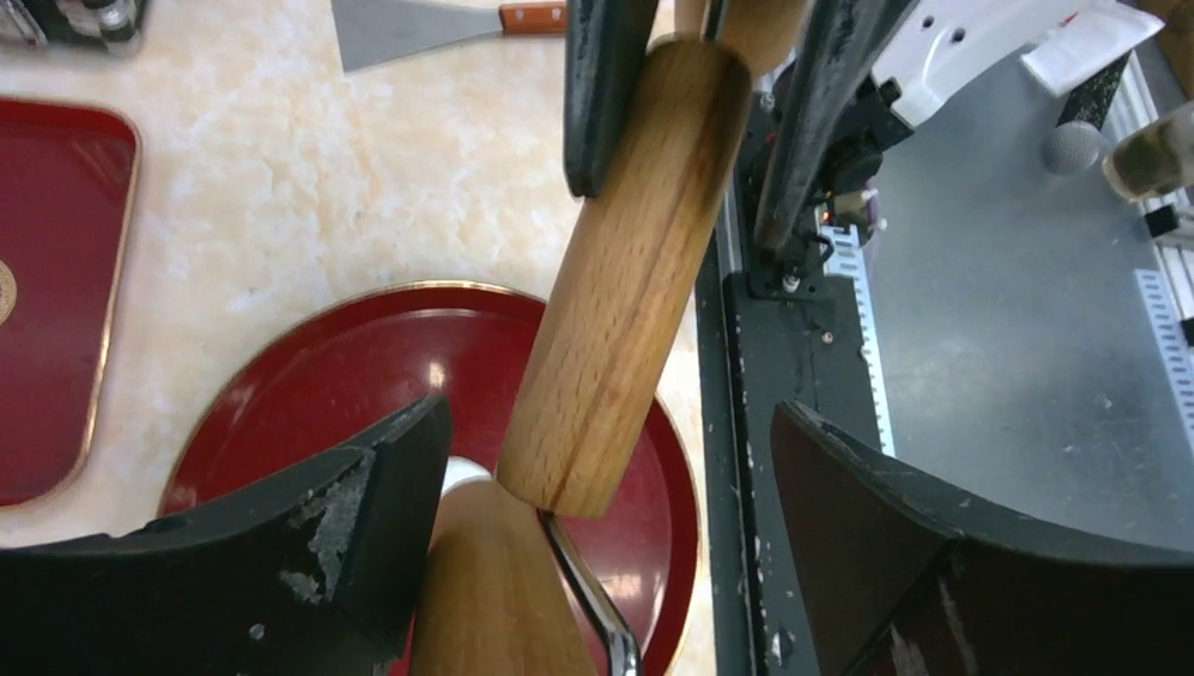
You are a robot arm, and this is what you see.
What's the range from the camera to the wooden roller at (644, 226)?
(1) 19 cm
(2) 10 cm
-> (2) 10 cm
So how long's the wooden roller at (644, 226)?
(1) 8 cm
(2) 5 cm
(3) 14 cm
-> (1) 8 cm
gripper aperture needed for the wooden roller at (644, 226)?
(1) 2 cm
(2) 4 cm
-> (1) 2 cm
How far away from the viewer does the red plate at (68, 147) sit?
(1) 37 cm
(2) 23 cm
-> (1) 37 cm
